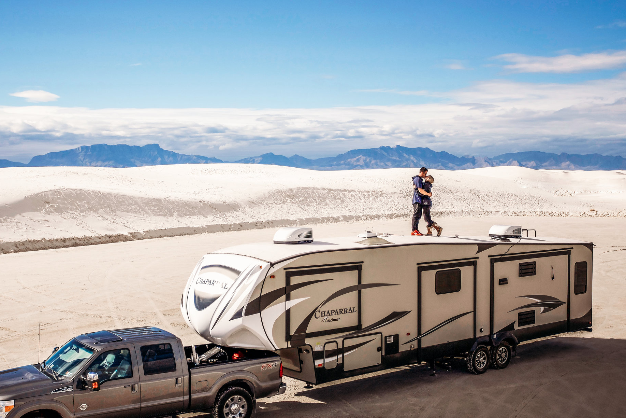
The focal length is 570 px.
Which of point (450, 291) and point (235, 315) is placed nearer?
point (235, 315)

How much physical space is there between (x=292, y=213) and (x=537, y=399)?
1659 inches

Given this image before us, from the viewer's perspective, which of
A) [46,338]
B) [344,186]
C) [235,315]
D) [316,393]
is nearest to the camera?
[235,315]

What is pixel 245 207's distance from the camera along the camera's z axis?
5133 cm

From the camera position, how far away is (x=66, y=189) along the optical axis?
144 ft

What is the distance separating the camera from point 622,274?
960 inches

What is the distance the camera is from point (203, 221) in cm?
4533

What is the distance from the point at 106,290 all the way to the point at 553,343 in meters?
15.0

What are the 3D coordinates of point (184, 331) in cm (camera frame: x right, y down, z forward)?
(-360, 341, 1585)

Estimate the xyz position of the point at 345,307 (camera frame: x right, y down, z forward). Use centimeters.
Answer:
(58, 178, 1040)

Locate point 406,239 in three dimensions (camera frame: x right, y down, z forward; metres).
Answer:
(1.91, 0.63, 11.83)

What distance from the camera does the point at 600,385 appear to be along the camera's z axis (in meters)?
11.9

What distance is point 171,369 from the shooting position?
8.94 metres

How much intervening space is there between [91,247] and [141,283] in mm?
12978

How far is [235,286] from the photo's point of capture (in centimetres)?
969

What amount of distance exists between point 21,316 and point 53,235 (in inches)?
773

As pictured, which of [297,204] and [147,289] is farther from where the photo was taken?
[297,204]

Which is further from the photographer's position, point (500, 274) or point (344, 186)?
point (344, 186)

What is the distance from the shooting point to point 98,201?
43.3m

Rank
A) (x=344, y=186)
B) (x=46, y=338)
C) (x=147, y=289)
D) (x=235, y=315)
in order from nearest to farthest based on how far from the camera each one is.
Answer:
(x=235, y=315)
(x=46, y=338)
(x=147, y=289)
(x=344, y=186)

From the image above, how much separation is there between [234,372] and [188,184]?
53907 millimetres

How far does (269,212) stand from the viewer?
5149 centimetres

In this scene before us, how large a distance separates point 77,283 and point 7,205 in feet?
64.4
